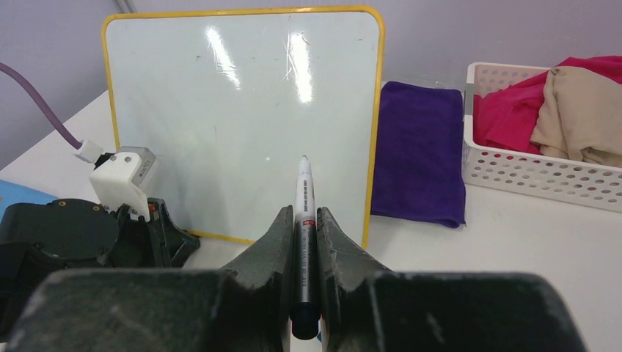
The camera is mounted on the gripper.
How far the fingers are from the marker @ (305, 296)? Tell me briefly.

5.5 cm.

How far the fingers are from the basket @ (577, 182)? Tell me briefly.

42.4 cm.

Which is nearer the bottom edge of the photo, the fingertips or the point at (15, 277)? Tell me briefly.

The point at (15, 277) is closer to the bottom edge than the fingertips.

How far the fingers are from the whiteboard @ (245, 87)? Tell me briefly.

25.5 cm.

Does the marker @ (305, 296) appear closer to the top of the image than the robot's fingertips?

No.

